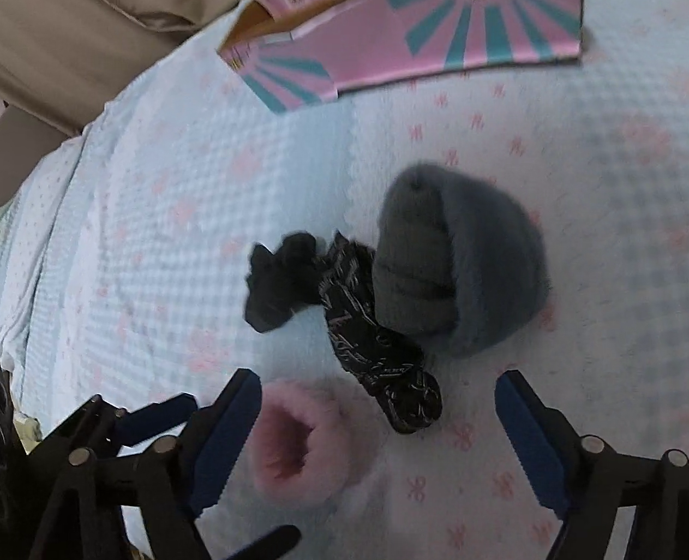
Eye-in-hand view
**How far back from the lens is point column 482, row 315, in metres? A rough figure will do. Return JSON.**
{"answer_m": 0.12}

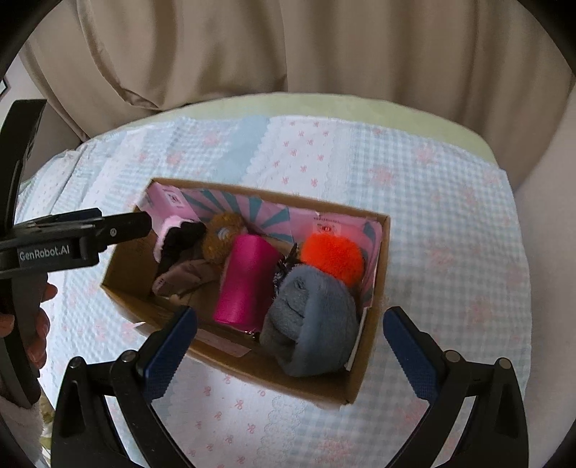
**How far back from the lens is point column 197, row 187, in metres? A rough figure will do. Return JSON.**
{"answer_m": 0.22}

